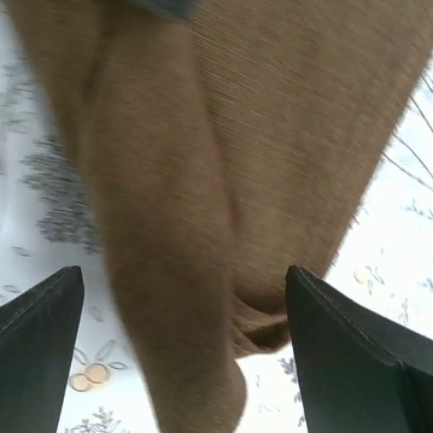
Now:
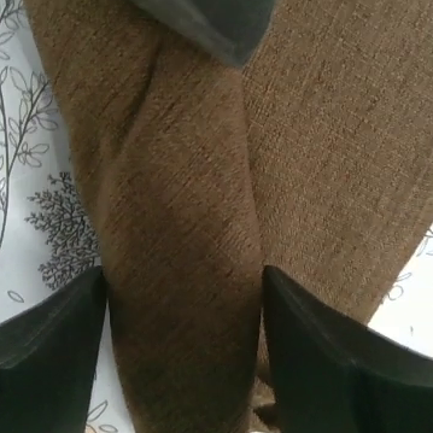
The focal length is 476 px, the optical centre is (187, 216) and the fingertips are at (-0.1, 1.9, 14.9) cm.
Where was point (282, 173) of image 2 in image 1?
[241, 116]
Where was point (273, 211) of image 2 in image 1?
[237, 151]
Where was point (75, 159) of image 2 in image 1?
[58, 123]
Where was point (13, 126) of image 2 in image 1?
[0, 99]
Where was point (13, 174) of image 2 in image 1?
[5, 141]
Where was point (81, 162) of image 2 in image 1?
[63, 124]
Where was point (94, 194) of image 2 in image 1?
[76, 154]
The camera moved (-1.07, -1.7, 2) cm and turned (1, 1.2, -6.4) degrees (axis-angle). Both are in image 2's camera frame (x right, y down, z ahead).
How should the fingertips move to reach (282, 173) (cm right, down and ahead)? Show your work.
In image 1: (241, 116)
Lens distortion: small
Without the rotation = (241, 116) rotated by (-1, -1.2, 6.4) degrees = (241, 131)
Shift in y = 131 - 173 = -42 px
Pixels from centre = 131 - 216 = -85 px
Depth = (focal length * move down - pixels from centre * move ahead) / shift = (476 * (-1.7) - (-85) * 2) / (-42) = (-809.2 - (-170)) / (-42) = -639.2 / (-42) = 15.2 cm
Right of the camera = (x - centre x) * depth / focal length = (282 - 187) * 15.2 / 476 = 3.0 cm
Down from the camera = (y - centre y) * depth / focal length = (173 - 216) * 15.2 / 476 = -1.4 cm
Offset = (right, down, depth) - fingertips = (3.0, -1.4, 15.2) - (-0.1, 1.9, 14.9) = (3.1, -3.3, 0.3) cm
Would closing now pinch that exact spot? no
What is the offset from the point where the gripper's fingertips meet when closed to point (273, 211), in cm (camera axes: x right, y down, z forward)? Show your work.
In image 1: (237, 151)
Lens distortion: small
Without the rotation = (237, 151) rotated by (-1, -1.2, 6.4) degrees = (233, 165)
Shift in y = 165 - 211 = -46 px
Pixels from centre = 165 - 216 = -51 px
Depth = (focal length * move down - pixels from centre * move ahead) / shift = (476 * (-1.7) - (-51) * 2) / (-46) = (-809.2 - (-102)) / (-46) = -707.2 / (-46) = 15.4 cm
Right of the camera = (x - centre x) * depth / focal length = (273 - 187) * 15.4 / 476 = 2.8 cm
Down from the camera = (y - centre y) * depth / focal length = (211 - 216) * 15.4 / 476 = -0.2 cm
Offset = (right, down, depth) - fingertips = (2.8, -0.2, 15.4) - (-0.1, 1.9, 14.9) = (2.9, -2.1, 0.5) cm
Would closing now pinch that exact spot? no
